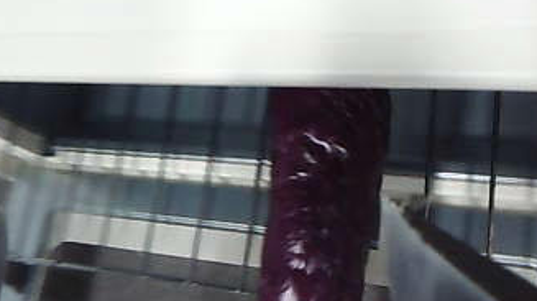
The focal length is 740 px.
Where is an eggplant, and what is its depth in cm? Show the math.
Position in the image: (321, 232)
Opposite edges: (261, 278), (364, 286)
Size in pixels = sqrt((364 - 261)^2 + (286 - 278)^2) = 103 px
Physical size: about 3.6 cm
Depth = focal length * physical size / size in pixels = 740 * 3.6 / 103 = 25.9 cm
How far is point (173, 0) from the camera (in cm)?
20.0
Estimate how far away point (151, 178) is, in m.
0.373
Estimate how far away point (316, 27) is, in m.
0.179
